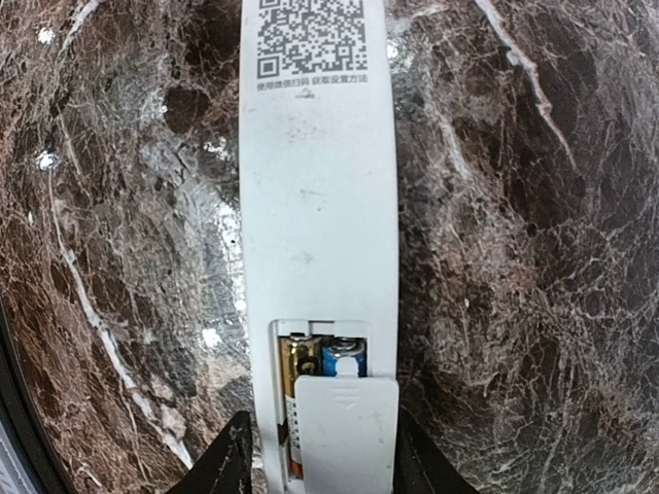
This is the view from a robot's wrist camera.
[request] In the end effector frame, what up/down move lines me up with the blue battery (cm)? Answer in a sentence.
[reply] In the eye-in-hand camera, the up/down gap between the gripper's aim and the blue battery is 3.3 centimetres up.
